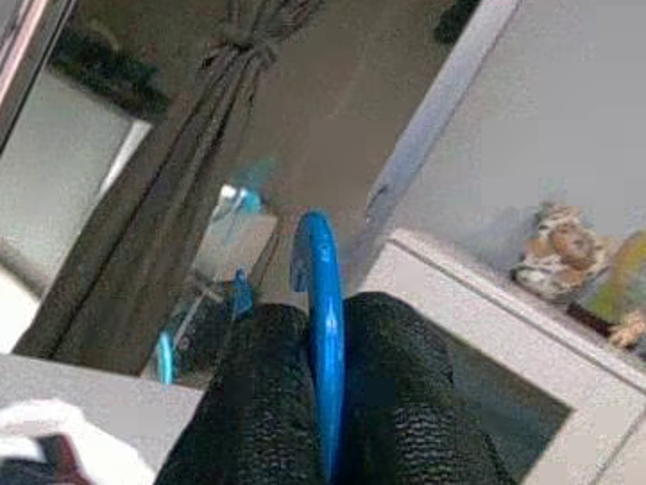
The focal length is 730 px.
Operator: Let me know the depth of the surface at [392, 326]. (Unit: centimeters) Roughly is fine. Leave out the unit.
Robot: 8
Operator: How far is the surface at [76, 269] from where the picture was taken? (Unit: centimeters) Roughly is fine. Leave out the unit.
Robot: 138
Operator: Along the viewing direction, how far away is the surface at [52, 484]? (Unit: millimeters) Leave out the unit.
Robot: 361
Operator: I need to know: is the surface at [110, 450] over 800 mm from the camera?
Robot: no
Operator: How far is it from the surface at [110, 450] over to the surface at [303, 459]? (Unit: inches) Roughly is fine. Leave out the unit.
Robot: 15
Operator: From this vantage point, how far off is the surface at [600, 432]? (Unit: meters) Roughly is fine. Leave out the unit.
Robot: 0.91
